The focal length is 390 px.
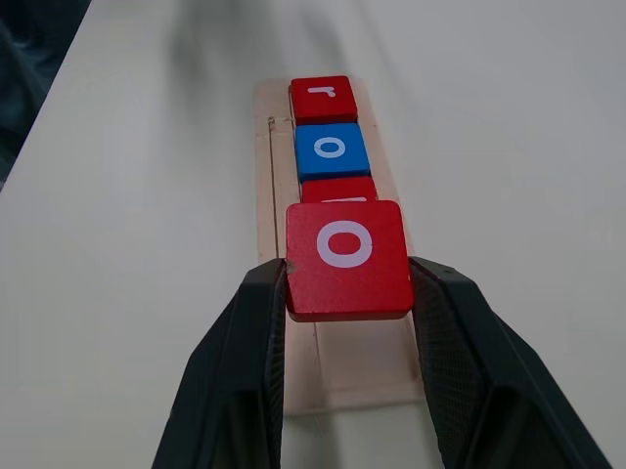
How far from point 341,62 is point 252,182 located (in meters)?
0.103

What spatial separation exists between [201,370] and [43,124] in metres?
0.201

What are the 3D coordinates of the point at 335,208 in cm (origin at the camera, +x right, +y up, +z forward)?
(0.7, 0.7, 10.7)

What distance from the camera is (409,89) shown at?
0.218 metres

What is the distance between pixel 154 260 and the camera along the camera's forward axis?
15.9 centimetres

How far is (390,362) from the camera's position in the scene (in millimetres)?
136

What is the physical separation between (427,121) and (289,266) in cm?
14.3

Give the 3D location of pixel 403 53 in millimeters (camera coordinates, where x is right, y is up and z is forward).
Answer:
(58, 110, 236)

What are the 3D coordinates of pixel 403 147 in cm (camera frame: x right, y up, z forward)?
(4.7, 4.3, 19.4)

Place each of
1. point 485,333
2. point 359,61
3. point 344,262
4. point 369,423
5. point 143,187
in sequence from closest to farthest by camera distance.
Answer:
point 485,333, point 344,262, point 369,423, point 143,187, point 359,61

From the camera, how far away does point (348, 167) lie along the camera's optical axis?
0.569 ft

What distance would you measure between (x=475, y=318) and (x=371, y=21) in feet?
0.794

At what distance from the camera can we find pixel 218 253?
0.528 feet

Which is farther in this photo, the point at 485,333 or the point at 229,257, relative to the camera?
the point at 229,257

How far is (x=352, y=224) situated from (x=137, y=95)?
0.555ft

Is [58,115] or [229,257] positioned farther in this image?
[58,115]

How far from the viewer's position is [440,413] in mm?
78

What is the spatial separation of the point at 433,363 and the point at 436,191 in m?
0.115

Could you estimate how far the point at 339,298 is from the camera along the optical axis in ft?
0.305

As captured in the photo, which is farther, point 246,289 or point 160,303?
point 160,303

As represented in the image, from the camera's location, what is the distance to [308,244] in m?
0.101

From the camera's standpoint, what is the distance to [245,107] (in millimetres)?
207

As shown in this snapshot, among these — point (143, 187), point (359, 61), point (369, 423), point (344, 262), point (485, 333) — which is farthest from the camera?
point (359, 61)
